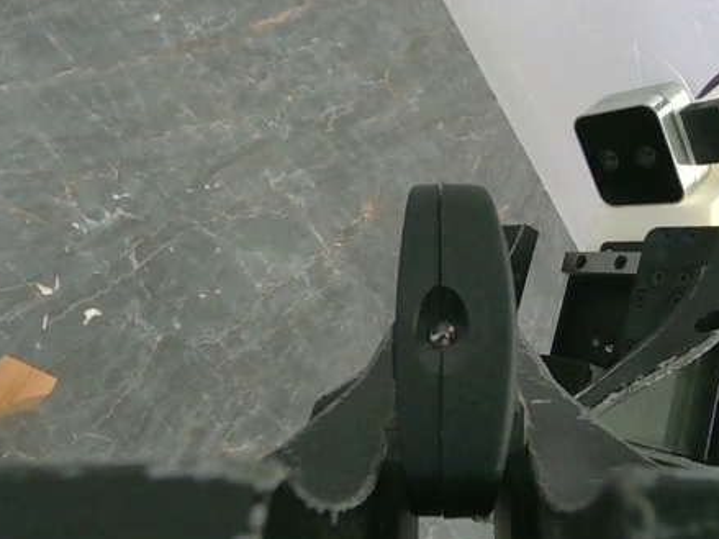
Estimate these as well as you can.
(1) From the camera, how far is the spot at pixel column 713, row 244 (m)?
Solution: 0.217
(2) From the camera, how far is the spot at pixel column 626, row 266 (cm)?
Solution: 25.1
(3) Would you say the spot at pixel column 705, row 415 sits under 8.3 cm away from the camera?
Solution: no
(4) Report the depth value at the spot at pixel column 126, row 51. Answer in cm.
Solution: 48.2
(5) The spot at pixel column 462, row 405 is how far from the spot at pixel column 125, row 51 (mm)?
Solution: 462
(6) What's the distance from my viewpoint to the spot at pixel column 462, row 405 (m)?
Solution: 0.077
